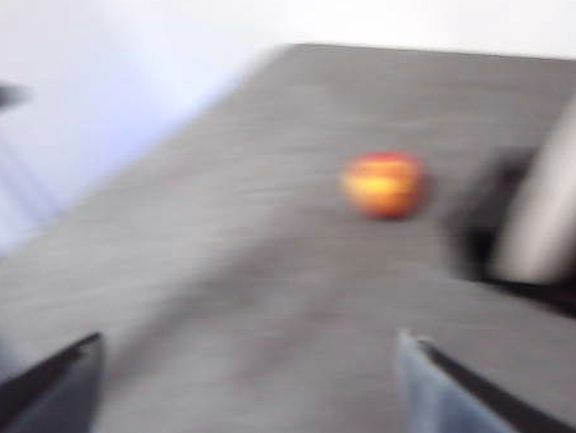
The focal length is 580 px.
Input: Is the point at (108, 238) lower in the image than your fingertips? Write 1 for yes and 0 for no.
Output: 0.
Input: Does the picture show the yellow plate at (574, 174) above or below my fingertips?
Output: In the picture, the yellow plate at (574, 174) is above the fingertips.
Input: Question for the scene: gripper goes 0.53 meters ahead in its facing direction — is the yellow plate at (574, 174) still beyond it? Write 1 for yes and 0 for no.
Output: 0
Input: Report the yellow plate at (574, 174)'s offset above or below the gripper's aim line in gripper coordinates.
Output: Move the gripper 0.028 meters down.
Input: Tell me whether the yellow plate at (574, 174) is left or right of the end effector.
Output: For the yellow plate at (574, 174), it's right.
